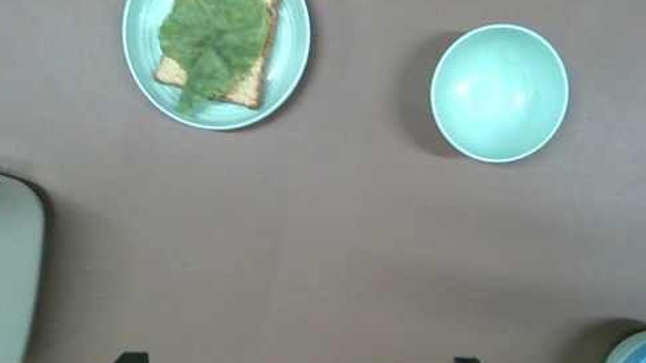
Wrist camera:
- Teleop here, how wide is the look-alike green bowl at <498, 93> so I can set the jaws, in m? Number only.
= 0.133
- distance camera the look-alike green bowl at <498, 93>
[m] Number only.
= 0.546
